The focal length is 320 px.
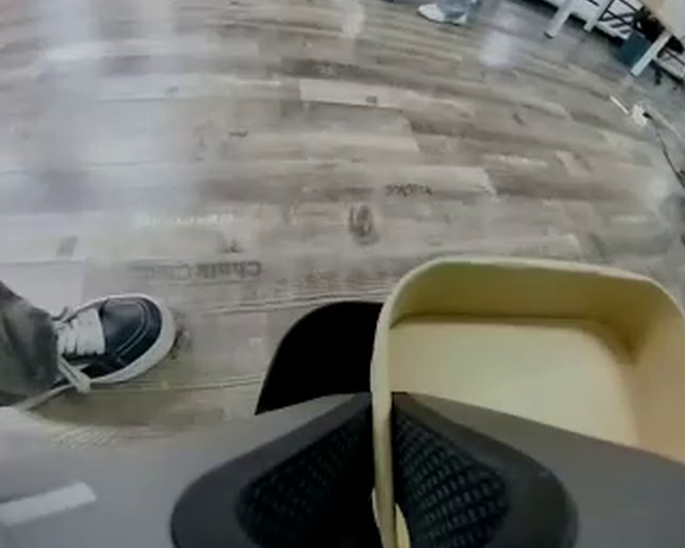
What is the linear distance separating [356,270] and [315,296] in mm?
84

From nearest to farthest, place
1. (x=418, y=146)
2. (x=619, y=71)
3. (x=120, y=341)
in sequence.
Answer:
(x=120, y=341) < (x=418, y=146) < (x=619, y=71)

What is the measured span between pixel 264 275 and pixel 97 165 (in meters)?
0.41

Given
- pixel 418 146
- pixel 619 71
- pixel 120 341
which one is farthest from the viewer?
pixel 619 71

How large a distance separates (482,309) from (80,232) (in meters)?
0.62

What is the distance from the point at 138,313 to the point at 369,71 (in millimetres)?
836

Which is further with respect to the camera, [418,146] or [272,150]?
[418,146]

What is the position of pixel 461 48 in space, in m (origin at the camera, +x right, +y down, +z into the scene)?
(0.461, -0.897, 1.041)

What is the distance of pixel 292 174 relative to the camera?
606mm

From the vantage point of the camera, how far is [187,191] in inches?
21.58

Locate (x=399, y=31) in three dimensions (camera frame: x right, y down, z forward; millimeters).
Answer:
(196, -907, 993)

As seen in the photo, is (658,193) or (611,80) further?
(611,80)

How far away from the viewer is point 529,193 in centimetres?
72.5

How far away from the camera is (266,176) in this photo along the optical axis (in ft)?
1.95

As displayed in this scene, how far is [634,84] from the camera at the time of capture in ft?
5.33

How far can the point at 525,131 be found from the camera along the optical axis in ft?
2.81

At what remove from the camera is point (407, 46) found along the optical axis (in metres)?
0.95

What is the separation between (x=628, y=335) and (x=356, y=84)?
2.782ft

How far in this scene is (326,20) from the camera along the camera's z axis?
925 mm

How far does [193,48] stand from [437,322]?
3.213ft

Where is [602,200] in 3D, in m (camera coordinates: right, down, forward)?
(0.804, -0.213, 0.795)

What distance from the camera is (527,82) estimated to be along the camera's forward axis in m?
1.04

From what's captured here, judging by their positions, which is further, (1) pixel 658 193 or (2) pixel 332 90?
(1) pixel 658 193
